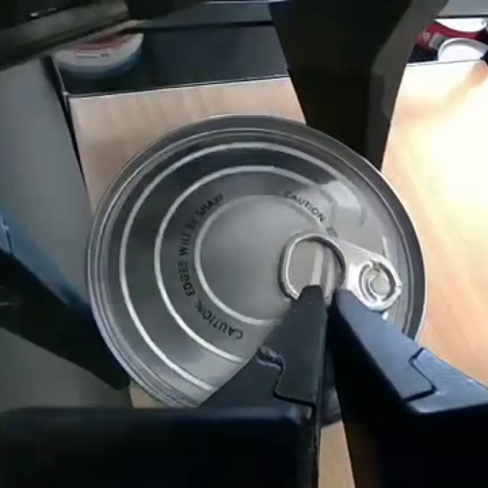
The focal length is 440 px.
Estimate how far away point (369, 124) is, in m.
0.13
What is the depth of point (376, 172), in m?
0.12
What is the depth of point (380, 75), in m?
0.12
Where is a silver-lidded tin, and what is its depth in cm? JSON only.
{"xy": [246, 182], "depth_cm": 11.4}
